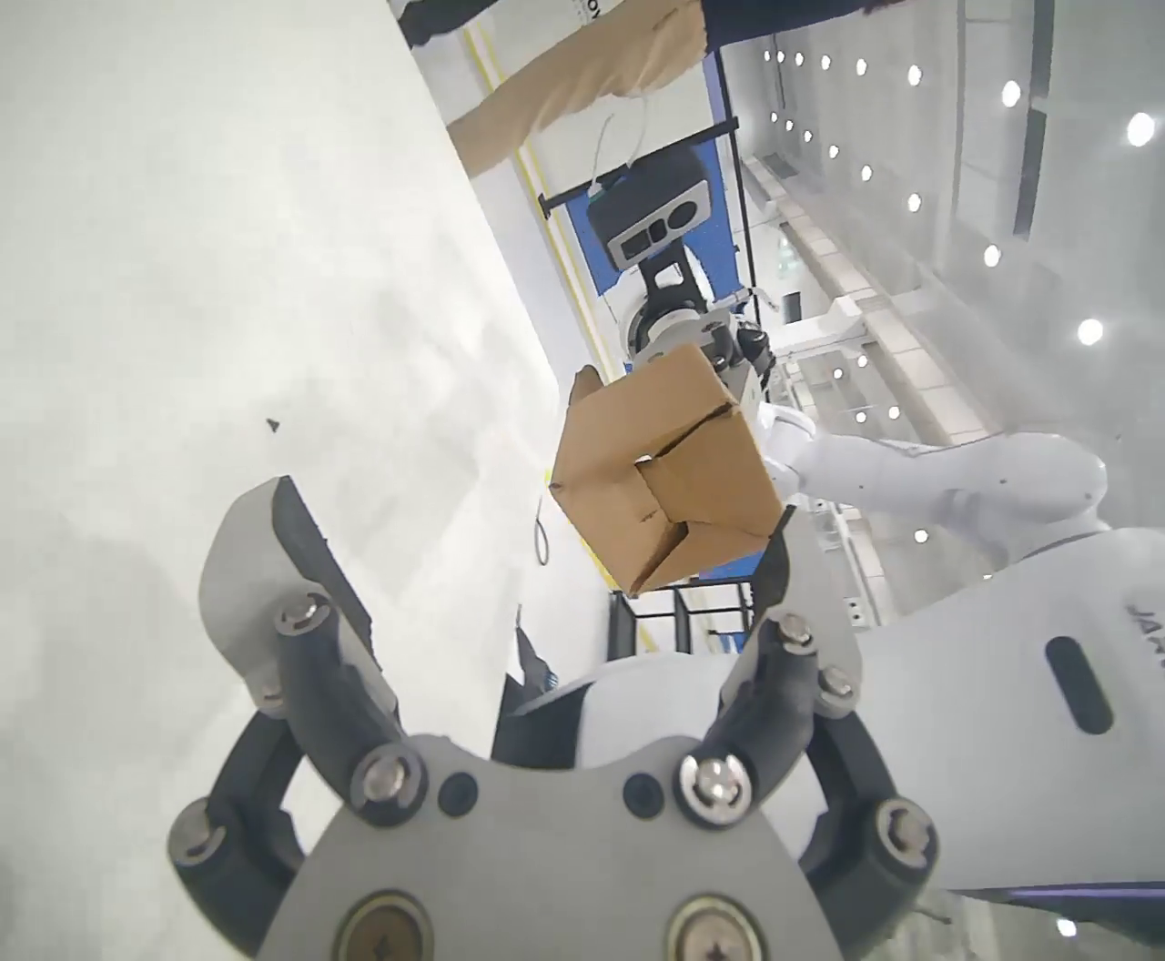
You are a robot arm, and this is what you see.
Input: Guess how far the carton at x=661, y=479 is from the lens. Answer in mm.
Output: 199 mm
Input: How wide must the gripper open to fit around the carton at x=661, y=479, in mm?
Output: 84 mm
